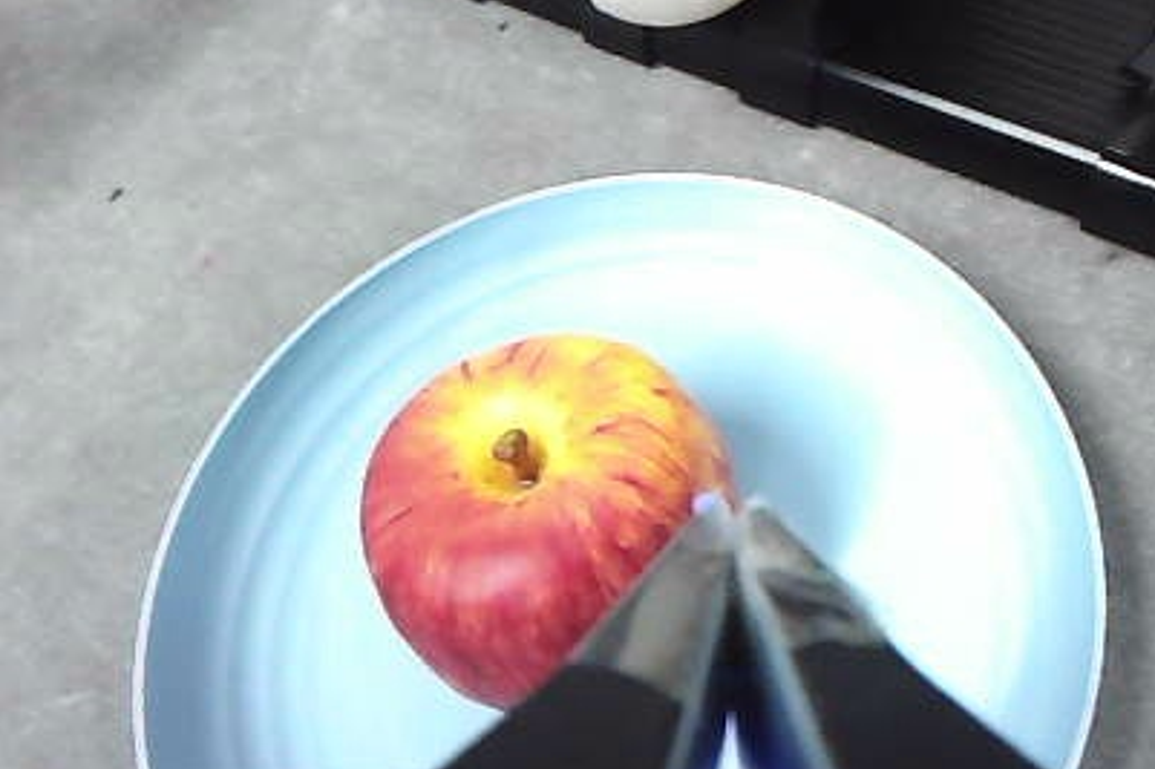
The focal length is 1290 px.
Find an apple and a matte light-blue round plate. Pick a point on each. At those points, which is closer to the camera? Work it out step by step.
Apple: pixel (554, 456), depth ~ 23.1 cm
Matte light-blue round plate: pixel (879, 404), depth ~ 30.2 cm
Depths: 23.1 < 30.2
Answer: apple
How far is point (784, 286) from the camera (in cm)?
31.7
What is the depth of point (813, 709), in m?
0.090
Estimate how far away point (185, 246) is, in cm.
36.0
